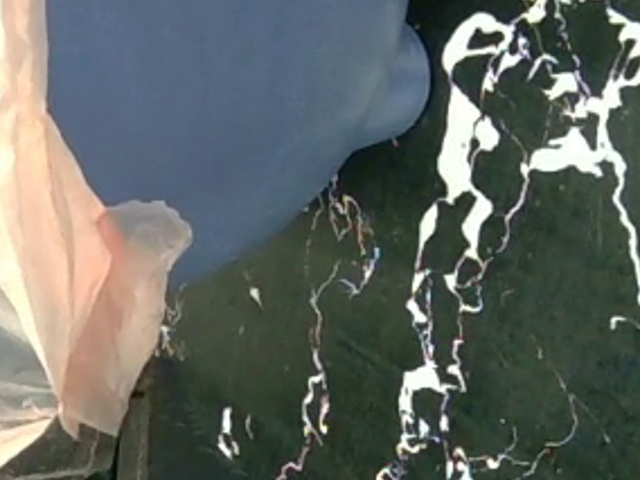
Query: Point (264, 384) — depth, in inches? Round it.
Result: around 14 inches
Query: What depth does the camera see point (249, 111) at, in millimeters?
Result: around 232 millimeters
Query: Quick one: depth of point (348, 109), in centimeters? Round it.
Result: around 25 centimeters
